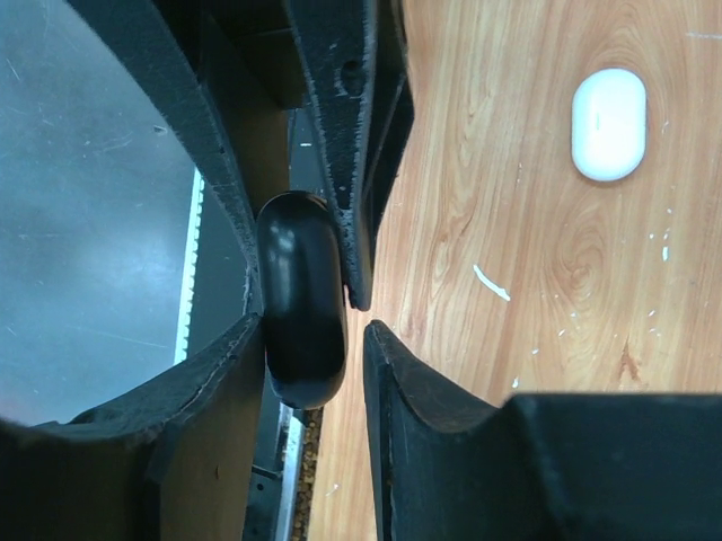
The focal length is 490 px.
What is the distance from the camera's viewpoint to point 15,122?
47.3cm

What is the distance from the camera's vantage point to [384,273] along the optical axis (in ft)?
1.204

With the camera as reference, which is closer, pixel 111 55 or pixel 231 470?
pixel 231 470

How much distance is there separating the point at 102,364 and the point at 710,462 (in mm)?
507

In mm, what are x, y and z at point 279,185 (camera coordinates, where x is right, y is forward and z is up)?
(-30, 173, 31)

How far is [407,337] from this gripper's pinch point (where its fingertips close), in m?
0.223

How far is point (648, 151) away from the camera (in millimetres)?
313

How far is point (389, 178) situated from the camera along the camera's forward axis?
176mm

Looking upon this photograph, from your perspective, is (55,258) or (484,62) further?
(55,258)

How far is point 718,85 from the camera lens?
0.300 metres

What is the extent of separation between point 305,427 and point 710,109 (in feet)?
1.167

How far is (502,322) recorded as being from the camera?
0.343 meters

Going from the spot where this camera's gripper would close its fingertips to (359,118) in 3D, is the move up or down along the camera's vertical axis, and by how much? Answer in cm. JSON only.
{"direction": "up", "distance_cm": 5.7}

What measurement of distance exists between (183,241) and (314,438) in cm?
20.3

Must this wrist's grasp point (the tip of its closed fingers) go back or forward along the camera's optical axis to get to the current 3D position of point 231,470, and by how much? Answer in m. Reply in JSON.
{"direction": "back", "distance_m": 0.048}

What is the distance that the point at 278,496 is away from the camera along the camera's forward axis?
40.1 centimetres

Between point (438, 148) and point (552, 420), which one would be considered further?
point (438, 148)

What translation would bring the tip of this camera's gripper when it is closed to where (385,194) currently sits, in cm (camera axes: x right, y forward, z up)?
(2.3, 2.7, 4.5)

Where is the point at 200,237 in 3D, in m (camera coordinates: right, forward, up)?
(-0.139, 0.411, 0.029)

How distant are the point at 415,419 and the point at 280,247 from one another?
74mm

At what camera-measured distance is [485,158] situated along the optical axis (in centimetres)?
34.1

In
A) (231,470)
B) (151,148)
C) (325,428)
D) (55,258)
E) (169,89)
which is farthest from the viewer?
(55,258)

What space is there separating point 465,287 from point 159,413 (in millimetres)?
294

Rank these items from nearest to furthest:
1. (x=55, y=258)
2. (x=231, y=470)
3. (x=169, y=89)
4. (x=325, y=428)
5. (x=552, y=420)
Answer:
(x=552, y=420) → (x=231, y=470) → (x=169, y=89) → (x=325, y=428) → (x=55, y=258)

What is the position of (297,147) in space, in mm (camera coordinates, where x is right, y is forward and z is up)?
(-51, 383, 98)

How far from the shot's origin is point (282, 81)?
16.4 cm

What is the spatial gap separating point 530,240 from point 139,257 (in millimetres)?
333
